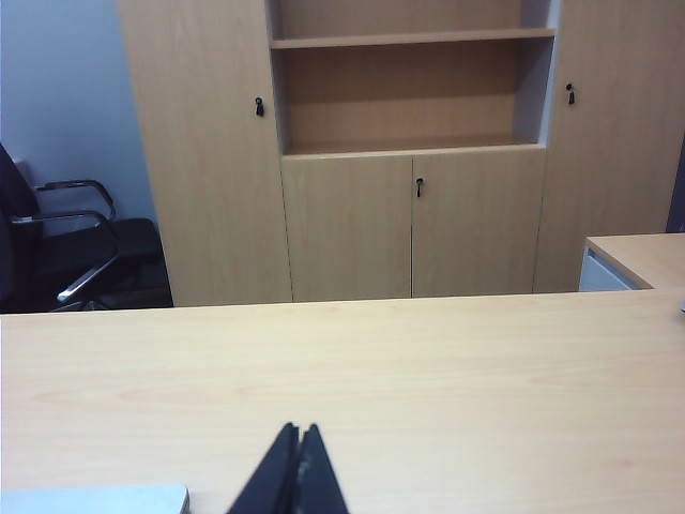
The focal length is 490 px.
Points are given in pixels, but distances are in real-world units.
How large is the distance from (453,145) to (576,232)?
2.039 feet

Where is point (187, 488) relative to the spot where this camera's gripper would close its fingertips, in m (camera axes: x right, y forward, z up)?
(-0.136, 0.347, -0.174)

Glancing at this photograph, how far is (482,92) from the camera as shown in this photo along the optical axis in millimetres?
2232

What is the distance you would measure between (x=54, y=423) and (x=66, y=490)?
0.453 ft

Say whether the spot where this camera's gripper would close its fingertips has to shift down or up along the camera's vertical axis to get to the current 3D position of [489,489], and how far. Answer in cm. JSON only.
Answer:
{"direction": "down", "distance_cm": 16.9}

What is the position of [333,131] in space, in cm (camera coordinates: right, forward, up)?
(-7.1, 227.5, 58.0)

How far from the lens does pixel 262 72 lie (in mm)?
1762

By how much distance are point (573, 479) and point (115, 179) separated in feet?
7.940

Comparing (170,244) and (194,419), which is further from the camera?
(170,244)

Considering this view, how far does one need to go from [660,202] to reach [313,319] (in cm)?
183.6

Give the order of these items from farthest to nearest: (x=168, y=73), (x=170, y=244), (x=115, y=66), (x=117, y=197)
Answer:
(x=117, y=197), (x=115, y=66), (x=170, y=244), (x=168, y=73)

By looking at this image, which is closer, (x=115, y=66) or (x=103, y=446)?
(x=103, y=446)

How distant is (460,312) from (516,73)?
1.813 m

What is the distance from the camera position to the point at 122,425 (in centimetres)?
52.5

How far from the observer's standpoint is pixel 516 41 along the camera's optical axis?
2.149 m

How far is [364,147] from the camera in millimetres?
2098

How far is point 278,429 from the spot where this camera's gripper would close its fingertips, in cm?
44.3

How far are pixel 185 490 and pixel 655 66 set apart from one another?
206.1 centimetres

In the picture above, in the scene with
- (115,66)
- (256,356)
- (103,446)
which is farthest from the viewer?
(115,66)

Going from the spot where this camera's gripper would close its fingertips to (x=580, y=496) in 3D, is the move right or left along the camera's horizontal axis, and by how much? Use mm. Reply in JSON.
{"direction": "right", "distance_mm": 209}

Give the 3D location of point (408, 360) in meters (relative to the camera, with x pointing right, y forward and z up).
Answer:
(0.076, 0.619, -0.134)

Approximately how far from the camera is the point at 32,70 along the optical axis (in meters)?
2.179

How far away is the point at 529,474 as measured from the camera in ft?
1.455

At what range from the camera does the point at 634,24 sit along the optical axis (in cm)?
172.7

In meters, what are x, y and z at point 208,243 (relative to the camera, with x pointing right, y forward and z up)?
(-0.576, 1.999, 0.048)

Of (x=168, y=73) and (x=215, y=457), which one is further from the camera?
(x=168, y=73)

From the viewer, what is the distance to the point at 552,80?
1807 millimetres
